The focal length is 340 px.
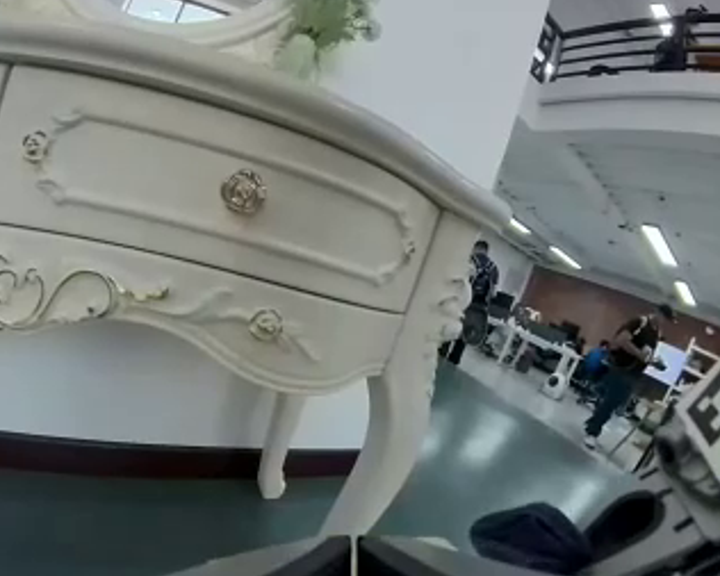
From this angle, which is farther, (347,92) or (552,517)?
(347,92)

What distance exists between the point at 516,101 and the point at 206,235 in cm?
105.4

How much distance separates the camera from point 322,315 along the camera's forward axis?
0.309 m

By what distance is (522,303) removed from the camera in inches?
236.70

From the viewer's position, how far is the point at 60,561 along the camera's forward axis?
1.231 ft

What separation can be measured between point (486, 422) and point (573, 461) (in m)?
0.665

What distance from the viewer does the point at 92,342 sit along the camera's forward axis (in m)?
0.594

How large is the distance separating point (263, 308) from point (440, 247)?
0.210 metres

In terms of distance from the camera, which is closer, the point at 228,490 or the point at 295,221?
the point at 295,221

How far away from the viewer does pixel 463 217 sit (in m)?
0.382

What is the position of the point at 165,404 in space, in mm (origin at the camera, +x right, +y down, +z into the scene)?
(-449, 252, 685)

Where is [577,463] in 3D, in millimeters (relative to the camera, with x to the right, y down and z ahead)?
(1464, 1091, 1855)

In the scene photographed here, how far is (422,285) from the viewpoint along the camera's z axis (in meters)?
0.388

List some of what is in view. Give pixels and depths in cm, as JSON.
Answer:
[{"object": "dressing table", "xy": [74, 155], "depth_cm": 21.0}]

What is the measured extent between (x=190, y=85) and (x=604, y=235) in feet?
20.609

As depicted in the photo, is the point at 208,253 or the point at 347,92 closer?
the point at 208,253

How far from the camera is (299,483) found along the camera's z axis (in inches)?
34.20

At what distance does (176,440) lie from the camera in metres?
0.709
